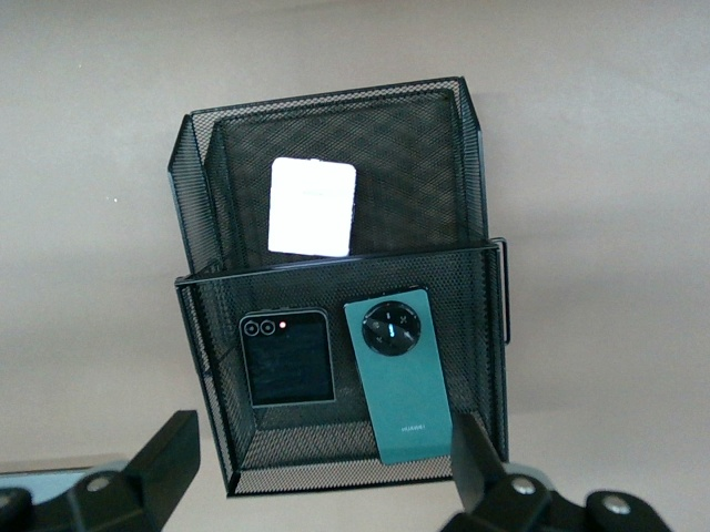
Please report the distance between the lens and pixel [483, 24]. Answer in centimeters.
41.8 centimetres, roughly.
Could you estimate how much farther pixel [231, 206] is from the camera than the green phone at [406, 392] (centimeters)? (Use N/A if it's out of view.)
Looks like 9.5 centimetres.
